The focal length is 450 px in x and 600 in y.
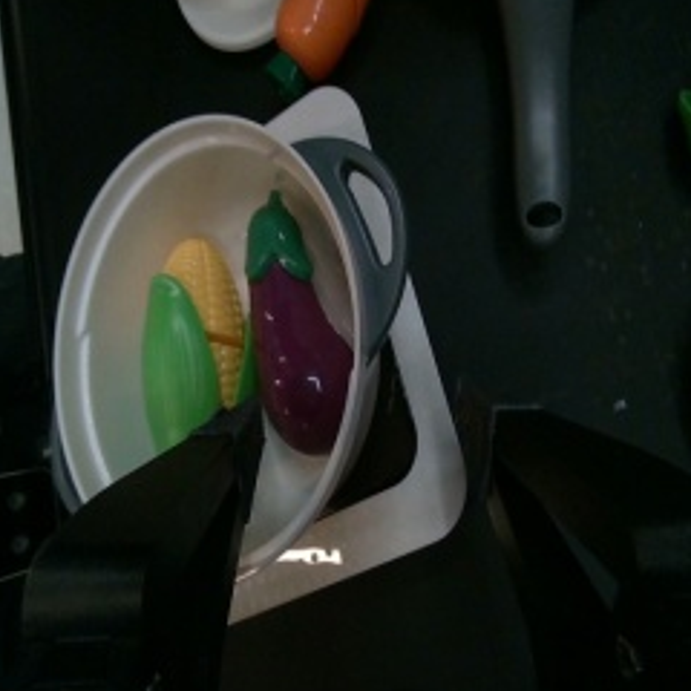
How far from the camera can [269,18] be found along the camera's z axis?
221 mm

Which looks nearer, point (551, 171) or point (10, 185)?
point (551, 171)

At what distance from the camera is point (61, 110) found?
0.908 ft

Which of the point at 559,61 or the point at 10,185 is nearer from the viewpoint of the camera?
the point at 559,61

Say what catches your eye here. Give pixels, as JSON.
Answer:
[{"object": "purple eggplant", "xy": [295, 326]}]

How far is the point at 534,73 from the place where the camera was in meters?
0.18

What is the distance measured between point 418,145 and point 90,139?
0.20 meters

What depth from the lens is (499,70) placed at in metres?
0.20

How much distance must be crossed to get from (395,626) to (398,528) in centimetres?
4.7

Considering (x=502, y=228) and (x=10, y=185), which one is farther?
(x=10, y=185)

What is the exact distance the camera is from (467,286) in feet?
0.66

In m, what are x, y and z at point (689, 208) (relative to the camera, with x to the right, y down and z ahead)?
(0.135, -0.040, 0.179)

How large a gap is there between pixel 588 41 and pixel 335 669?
0.25 meters

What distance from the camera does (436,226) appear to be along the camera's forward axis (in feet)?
0.68

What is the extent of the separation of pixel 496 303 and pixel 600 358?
0.143ft

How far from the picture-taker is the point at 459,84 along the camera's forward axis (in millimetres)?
209

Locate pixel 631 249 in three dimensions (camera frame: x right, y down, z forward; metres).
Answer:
(0.116, -0.029, 0.184)

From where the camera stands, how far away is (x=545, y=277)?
19.2 cm
